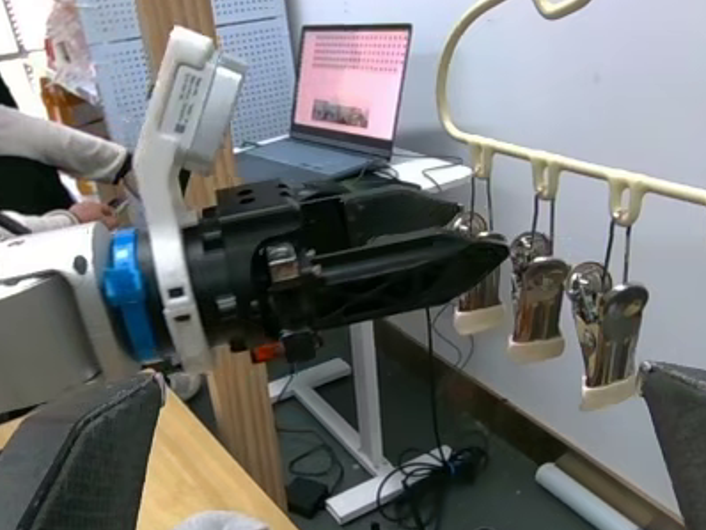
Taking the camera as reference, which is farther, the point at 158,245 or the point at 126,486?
the point at 158,245

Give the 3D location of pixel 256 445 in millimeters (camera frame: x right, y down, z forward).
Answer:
(-81, 152, 571)

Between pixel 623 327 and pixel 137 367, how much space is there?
17.2cm

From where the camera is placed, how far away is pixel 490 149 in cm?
27.6

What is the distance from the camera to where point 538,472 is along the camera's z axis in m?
1.343

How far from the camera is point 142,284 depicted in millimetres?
240

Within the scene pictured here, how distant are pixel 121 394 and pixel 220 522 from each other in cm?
37.6

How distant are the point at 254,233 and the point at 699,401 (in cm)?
17.6

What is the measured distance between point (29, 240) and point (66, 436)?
7.96 inches

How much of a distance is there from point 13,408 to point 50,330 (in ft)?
0.103

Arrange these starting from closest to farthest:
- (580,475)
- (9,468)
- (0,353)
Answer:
(9,468), (0,353), (580,475)

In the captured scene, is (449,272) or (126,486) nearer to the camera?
(126,486)

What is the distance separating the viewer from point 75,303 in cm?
23.9

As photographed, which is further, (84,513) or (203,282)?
(203,282)

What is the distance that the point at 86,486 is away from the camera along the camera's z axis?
74mm

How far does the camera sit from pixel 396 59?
1327 mm

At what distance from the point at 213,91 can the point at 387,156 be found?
1.109 m

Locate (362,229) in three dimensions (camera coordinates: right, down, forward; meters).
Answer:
(0.004, -0.014, 0.288)

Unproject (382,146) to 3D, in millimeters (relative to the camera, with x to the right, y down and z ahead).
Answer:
(55, -225, 1339)

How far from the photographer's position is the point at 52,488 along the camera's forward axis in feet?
0.221

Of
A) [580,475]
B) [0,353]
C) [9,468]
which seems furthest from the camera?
[580,475]

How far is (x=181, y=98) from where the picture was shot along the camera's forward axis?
234mm

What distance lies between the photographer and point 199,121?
0.237 m
